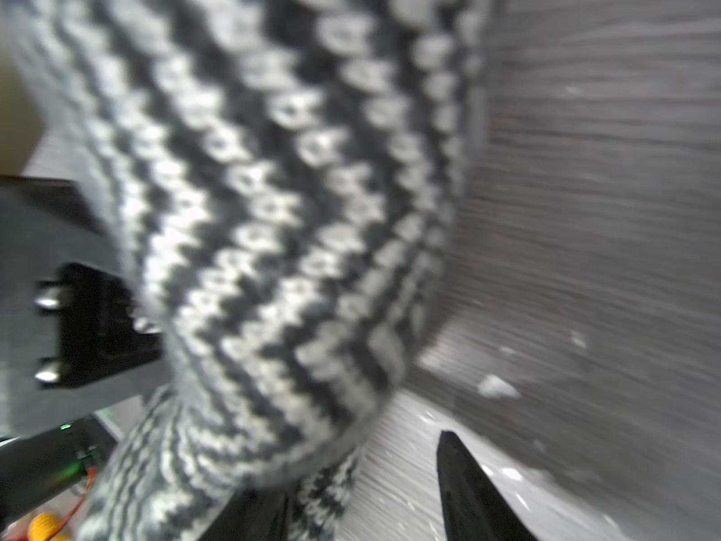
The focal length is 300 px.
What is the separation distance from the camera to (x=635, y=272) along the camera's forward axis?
6.9 cm

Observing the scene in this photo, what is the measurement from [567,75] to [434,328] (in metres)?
0.073

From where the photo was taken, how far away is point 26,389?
93 millimetres

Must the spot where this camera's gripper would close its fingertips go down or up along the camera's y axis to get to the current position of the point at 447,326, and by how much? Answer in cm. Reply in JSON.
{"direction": "up", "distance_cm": 3.4}

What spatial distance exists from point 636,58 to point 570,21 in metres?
0.016

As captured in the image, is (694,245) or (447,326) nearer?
(694,245)

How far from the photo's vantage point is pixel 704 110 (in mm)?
57

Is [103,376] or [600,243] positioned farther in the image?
[103,376]

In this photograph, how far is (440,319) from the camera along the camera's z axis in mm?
100

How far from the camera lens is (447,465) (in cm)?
8.4

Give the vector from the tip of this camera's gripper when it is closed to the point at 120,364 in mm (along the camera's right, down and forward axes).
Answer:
(-89, -21, 15)

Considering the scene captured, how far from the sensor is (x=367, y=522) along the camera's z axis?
0.142 m

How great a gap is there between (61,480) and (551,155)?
1.419 ft

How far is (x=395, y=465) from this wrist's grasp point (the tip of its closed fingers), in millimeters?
40

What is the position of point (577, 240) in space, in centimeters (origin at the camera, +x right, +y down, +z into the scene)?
(5.6, -0.7, 7.4)

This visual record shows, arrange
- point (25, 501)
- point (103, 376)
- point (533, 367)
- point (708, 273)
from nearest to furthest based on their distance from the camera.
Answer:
1. point (708, 273)
2. point (533, 367)
3. point (103, 376)
4. point (25, 501)

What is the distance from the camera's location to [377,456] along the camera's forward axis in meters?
0.130

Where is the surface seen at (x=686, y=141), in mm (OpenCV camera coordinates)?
(69, -25, 60)

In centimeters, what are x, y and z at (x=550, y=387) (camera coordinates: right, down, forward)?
(5.6, 3.2, 8.5)

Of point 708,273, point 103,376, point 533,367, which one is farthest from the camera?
point 103,376

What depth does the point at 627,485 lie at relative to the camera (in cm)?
7.9

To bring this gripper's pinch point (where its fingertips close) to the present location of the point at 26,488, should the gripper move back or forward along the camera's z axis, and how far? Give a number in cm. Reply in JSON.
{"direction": "forward", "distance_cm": 17.6}

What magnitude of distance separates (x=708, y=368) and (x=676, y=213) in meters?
0.034

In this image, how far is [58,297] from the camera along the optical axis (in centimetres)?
9.0

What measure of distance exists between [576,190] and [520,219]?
0.014 meters

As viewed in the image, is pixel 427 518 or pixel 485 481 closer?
pixel 485 481

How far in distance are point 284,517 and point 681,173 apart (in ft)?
0.385
